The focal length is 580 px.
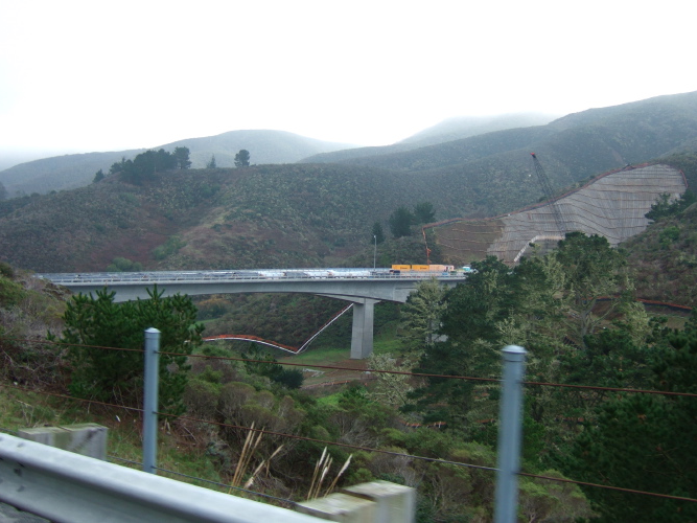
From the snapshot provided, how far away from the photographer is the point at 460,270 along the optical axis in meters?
50.0

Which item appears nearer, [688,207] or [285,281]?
[285,281]

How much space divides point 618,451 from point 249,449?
16.3 ft

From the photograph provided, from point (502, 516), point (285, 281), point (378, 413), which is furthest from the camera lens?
point (285, 281)

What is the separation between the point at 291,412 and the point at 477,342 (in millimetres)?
11503

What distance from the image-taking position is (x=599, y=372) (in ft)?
58.0

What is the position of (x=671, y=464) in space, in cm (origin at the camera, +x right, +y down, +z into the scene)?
(247, 156, 440)

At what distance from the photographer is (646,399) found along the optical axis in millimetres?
5986

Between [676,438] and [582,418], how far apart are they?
14844 mm

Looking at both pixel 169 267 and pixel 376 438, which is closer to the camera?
pixel 376 438

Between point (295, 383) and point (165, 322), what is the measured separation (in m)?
20.0

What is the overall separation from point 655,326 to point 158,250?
61619 mm

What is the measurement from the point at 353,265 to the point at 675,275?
1314 inches

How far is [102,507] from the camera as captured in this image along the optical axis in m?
2.72

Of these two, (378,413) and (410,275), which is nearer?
(378,413)

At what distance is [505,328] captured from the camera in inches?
955

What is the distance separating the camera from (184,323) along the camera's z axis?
8.61 metres

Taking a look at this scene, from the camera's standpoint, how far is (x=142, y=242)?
75.5 m

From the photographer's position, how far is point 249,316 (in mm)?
55601

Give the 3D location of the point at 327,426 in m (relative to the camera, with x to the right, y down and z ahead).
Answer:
(-0.41, 3.20, 11.19)

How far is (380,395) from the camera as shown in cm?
2301

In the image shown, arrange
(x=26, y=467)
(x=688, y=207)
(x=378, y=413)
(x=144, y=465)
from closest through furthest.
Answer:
(x=26, y=467), (x=144, y=465), (x=378, y=413), (x=688, y=207)

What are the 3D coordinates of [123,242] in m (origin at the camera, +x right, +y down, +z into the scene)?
(-28.95, -2.48, 74.21)
